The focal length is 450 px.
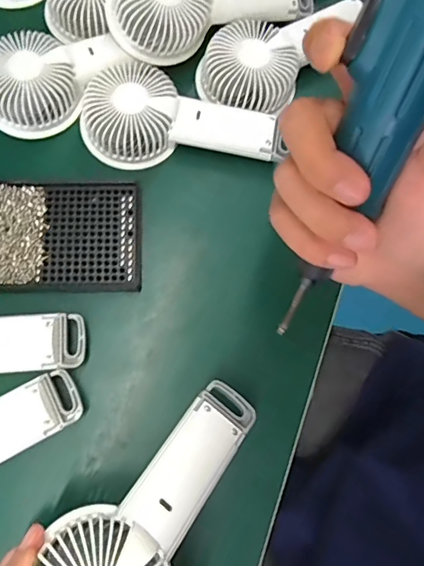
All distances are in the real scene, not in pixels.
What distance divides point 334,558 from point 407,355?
18.9cm

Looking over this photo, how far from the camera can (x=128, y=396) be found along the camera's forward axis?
1.157 ft

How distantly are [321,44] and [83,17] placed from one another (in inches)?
11.13

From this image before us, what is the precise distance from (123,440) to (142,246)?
0.151m

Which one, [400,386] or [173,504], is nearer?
[173,504]

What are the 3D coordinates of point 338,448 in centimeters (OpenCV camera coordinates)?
(10.7, 14.0, 41.8)

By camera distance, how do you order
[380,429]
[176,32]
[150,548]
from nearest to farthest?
[150,548]
[176,32]
[380,429]

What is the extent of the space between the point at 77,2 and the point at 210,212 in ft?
0.707

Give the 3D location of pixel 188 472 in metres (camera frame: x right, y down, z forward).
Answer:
(-0.015, 0.115, 0.291)

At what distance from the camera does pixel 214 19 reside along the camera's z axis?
1.217ft

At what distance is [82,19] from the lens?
1.217ft

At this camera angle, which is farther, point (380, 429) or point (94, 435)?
point (380, 429)

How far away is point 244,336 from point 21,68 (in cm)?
28.4

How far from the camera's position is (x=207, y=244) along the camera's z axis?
1.275ft

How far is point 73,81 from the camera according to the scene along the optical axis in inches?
14.23

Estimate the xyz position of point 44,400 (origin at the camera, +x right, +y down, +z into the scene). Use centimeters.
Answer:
(-11.8, 8.2, 31.9)

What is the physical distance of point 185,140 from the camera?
371mm

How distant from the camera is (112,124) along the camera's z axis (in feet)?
1.164

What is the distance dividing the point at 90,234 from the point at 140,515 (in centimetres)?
20.1

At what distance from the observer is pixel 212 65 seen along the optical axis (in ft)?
1.219

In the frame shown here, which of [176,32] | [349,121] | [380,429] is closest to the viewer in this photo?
[349,121]

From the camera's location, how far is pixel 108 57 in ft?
1.208

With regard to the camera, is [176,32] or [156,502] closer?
[156,502]
